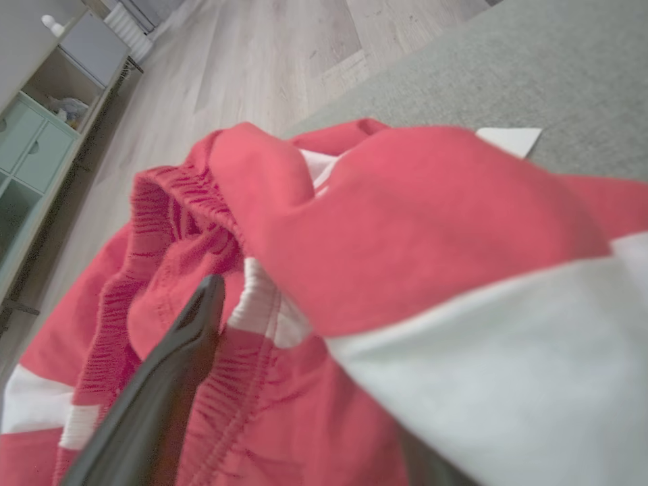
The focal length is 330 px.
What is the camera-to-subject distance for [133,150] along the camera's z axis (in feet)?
5.21

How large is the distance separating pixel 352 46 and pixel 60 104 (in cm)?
185.3

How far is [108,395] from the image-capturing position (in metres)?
0.15

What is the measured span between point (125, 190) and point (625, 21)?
159.8 centimetres

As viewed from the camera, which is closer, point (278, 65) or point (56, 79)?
point (278, 65)

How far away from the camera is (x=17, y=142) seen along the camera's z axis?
4.419ft

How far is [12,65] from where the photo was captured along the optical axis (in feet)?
5.72

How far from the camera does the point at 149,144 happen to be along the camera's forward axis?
1.50 meters

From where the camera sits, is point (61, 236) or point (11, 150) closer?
point (11, 150)

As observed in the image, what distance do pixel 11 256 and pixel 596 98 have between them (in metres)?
1.82

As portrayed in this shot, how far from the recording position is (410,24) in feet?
2.99

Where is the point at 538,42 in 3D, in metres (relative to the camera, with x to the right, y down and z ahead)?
(0.101, -0.095, 0.167)

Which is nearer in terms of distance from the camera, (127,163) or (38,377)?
(38,377)

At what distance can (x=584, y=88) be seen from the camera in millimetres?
140

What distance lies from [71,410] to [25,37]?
2836mm

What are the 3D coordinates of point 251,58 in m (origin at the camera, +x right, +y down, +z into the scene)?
(-0.300, -0.763, 1.358)

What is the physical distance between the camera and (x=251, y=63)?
133.7 centimetres

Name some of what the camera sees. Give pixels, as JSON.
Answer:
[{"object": "crumpled red-and-white striped cloth garment", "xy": [395, 223]}]
